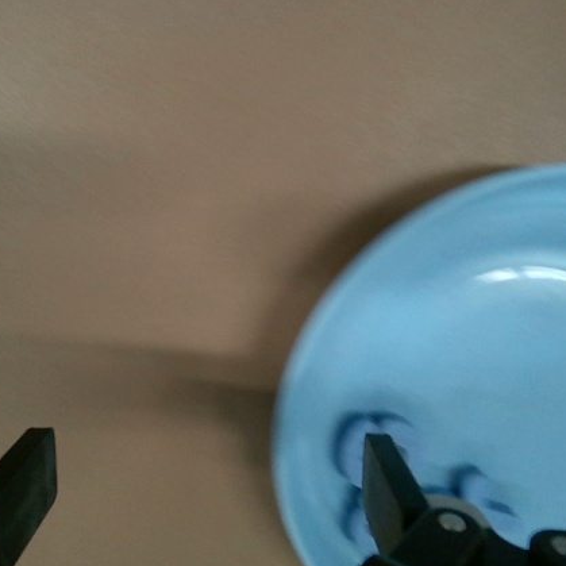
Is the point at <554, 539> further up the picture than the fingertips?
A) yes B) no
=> B
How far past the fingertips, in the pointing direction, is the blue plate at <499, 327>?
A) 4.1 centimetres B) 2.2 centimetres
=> A
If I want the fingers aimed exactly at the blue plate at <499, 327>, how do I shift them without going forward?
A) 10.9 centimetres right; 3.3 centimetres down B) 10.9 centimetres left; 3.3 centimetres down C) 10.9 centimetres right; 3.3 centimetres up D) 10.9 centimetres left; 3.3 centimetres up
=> C
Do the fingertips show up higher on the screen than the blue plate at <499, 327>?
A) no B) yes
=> A
